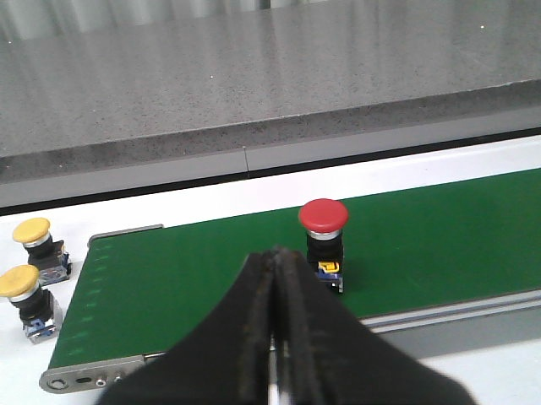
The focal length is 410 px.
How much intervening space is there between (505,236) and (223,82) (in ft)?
1.57

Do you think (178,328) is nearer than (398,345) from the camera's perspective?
Yes

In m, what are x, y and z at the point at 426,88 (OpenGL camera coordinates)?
(0.220, 0.136, -0.592)

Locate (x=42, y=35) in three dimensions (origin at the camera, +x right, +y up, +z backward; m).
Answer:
(-0.574, 0.374, -1.050)

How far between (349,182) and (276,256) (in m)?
0.48

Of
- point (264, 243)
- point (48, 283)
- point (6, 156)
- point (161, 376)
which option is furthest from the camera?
point (6, 156)

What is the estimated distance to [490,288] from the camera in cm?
33.7

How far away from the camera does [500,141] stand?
0.63m

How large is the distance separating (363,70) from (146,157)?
365 millimetres

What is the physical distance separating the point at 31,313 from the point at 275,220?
0.828 ft

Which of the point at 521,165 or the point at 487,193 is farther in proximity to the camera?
the point at 521,165

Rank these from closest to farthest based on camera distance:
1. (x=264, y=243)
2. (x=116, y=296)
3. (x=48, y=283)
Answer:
1. (x=116, y=296)
2. (x=264, y=243)
3. (x=48, y=283)

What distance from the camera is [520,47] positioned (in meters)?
0.68

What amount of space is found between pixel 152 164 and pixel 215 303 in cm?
29.5

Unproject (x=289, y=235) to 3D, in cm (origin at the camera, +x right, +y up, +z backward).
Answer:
(1.8, -5.2, -41.2)

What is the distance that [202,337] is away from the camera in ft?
0.24

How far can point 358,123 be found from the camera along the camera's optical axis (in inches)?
23.09

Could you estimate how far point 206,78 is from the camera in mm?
715

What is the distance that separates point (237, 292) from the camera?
9.1 centimetres

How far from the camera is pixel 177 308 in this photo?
0.35 meters

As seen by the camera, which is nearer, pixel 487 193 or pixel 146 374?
pixel 146 374

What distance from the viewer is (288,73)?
0.69 m

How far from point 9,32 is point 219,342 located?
1.23m
